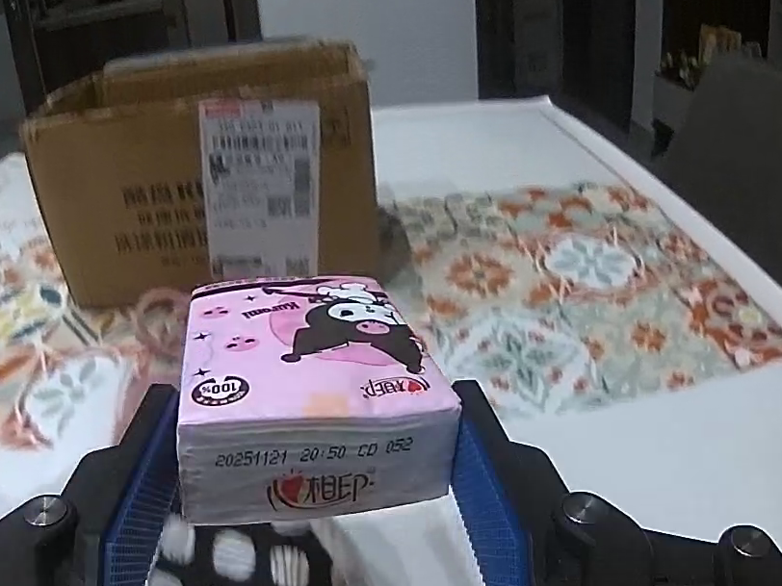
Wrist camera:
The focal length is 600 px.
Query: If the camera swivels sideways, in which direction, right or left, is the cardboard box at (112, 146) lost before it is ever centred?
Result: Right.
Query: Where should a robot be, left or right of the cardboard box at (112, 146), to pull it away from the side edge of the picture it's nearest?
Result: Right.
